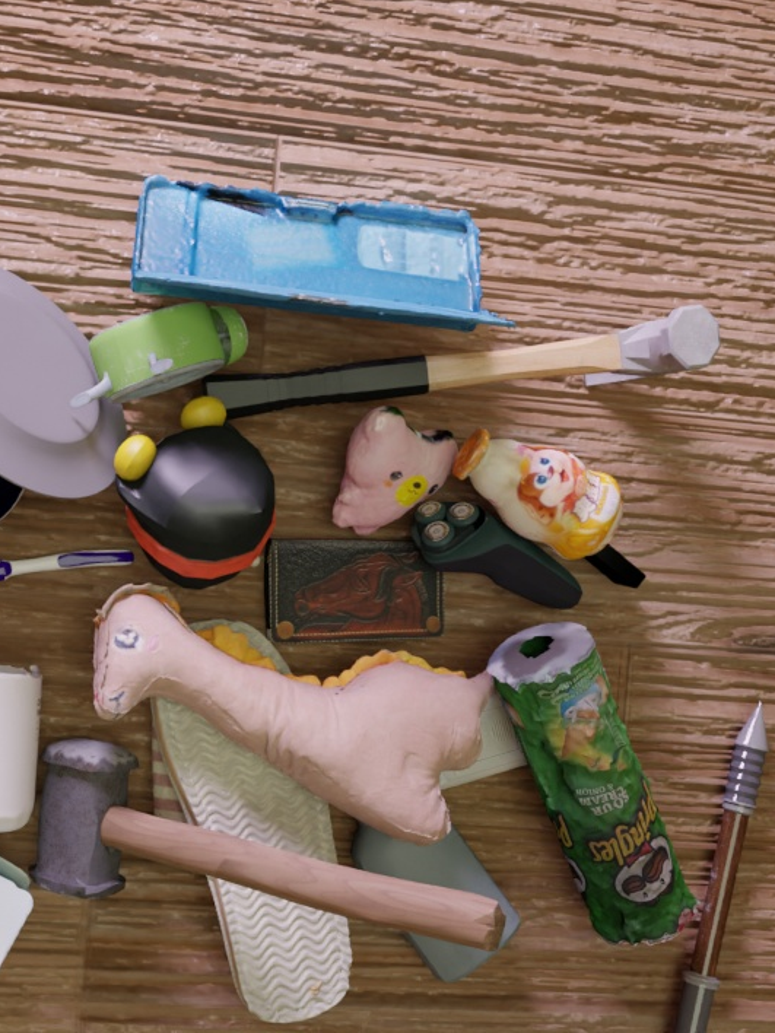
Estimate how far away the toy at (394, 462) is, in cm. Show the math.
Edges: (394, 407), (341, 528)
Actual size across the line of sight ≈ 8.9 cm
Size in pixels = √((394 − 341)² + (528 − 407)²) = 132 px
Focal length ≈ 1340 px
Distance from the camera = focal length × actual size / size in pixels = 1340 × 8.9 / 132 = 90.3 cm
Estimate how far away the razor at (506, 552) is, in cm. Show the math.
Edges: (413, 530), (581, 586)
Actual size across the line of sight ≈ 12.1 cm
Size in pixels = √((581 − 413)² + (586 − 530)²) = 177 px
Distance from the camera = focal length × actual size / size in pixels = 1340 × 12.1 / 177 = 91.6 cm
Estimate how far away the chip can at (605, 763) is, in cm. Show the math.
Edges: (530, 627), (658, 942)
Actual size across the line of sight ≈ 22.9 cm
Size in pixels = √((658 − 530)² + (942 − 627)²) = 340 px
Distance from the camera = focal length × actual size / size in pixels = 1340 × 22.9 / 340 = 90.3 cm
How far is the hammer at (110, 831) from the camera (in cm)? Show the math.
Edges: (37, 843), (498, 903)
Actual size across the line of sight ≈ 27.7 cm
Size in pixels = √((498 − 37)² + (903 − 843)²) = 465 px
Distance from the camera = focal length × actual size / size in pixels = 1340 × 27.7 / 465 = 79.8 cm
